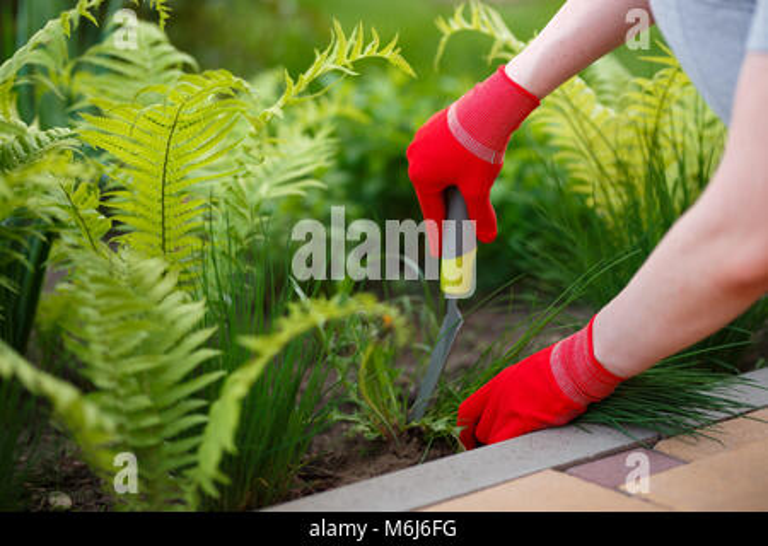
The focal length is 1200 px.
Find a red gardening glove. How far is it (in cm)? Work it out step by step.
Location: (466, 152)
Endpoints: (432, 255), (506, 74)
Size in pixels = sqrt((506 - 432)**2 + (255 - 74)**2) = 196 px
Physical size ~ 20.8 cm
Depth = focal length * physical size / size in pixels = 1200 * 20.8 / 196 = 127.3 cm
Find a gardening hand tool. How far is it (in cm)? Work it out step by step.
Location: (451, 289)
Endpoints: (422, 417), (458, 190)
Size in pixels = sqrt((458 - 422)**2 + (417 - 190)**2) = 230 px
Physical size ~ 24.7 cm
Depth = focal length * physical size / size in pixels = 1200 * 24.7 / 230 = 128.9 cm
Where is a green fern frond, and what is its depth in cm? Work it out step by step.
Location: (144, 364)
Endpoints: (113, 255), (181, 504)
Size in pixels = sqrt((181 - 113)**2 + (504 - 255)**2) = 258 px
Physical size ~ 21.9 cm
Depth = focal length * physical size / size in pixels = 1200 * 21.9 / 258 = 101.9 cm
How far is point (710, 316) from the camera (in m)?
0.99
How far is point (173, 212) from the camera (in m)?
1.26
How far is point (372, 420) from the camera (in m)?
1.27
